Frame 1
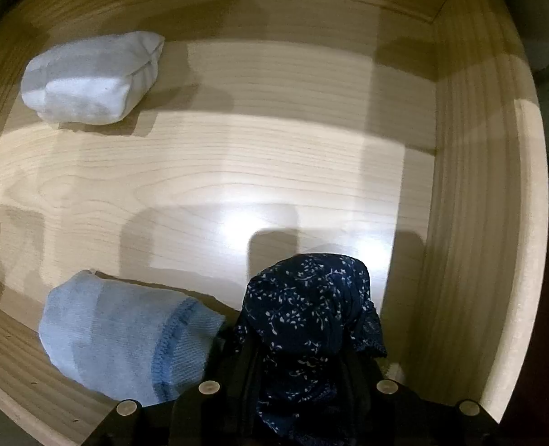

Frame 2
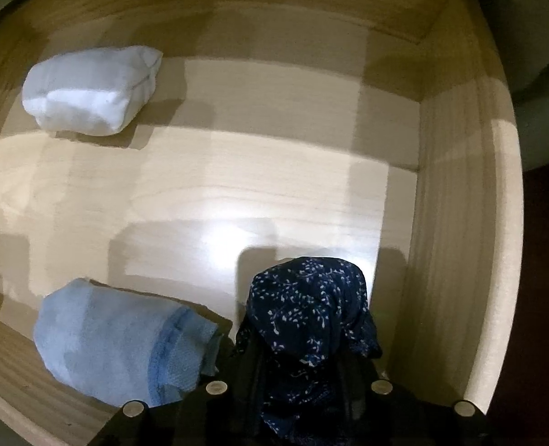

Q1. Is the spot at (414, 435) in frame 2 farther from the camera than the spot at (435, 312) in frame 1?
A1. no

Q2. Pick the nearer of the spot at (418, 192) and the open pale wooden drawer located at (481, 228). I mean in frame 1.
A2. the open pale wooden drawer located at (481, 228)

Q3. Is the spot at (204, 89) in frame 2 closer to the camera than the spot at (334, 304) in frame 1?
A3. no

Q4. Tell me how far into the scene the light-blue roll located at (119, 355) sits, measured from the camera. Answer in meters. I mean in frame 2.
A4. 0.095 m

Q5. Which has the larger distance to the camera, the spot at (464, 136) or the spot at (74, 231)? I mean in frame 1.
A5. the spot at (74, 231)

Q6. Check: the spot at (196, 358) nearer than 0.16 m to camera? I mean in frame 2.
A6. yes

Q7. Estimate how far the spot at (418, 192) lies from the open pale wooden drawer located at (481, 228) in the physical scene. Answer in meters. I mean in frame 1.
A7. 0.042 m

